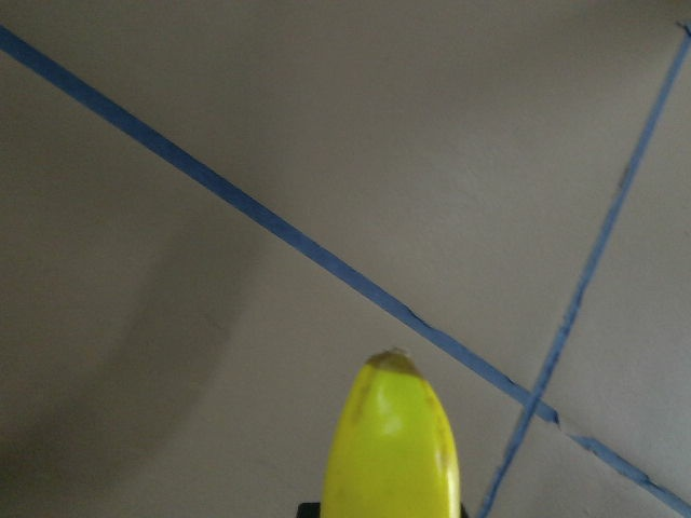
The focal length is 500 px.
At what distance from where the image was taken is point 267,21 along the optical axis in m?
0.287

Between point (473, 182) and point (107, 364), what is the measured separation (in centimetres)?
24.3

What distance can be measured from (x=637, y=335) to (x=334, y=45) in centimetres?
30.5

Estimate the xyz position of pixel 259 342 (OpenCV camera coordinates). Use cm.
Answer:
(-4.8, 4.5, 28.0)

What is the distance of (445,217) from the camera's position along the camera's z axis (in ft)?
1.064

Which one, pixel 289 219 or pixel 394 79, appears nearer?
pixel 289 219

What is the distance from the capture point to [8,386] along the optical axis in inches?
9.35

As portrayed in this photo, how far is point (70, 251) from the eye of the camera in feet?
0.816

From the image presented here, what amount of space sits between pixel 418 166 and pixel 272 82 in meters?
0.102

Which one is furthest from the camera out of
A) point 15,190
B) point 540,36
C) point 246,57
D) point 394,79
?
point 540,36

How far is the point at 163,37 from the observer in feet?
0.876

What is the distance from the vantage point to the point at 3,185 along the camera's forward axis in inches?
9.43

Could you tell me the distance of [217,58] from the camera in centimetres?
27.7

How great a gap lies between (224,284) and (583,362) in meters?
0.259

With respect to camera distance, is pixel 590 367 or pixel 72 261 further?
pixel 590 367

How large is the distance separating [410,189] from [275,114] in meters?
0.094

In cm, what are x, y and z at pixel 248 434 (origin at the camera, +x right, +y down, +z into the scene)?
(-5.3, 9.5, 27.6)

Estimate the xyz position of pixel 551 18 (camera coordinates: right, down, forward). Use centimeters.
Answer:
(14.8, -17.5, 36.1)

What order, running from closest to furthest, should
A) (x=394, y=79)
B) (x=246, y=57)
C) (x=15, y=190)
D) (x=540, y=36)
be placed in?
(x=15, y=190)
(x=246, y=57)
(x=394, y=79)
(x=540, y=36)

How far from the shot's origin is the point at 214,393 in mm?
271

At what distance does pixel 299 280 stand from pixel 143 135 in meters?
0.113

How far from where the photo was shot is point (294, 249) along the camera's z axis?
28.9cm

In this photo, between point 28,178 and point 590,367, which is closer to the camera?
point 28,178
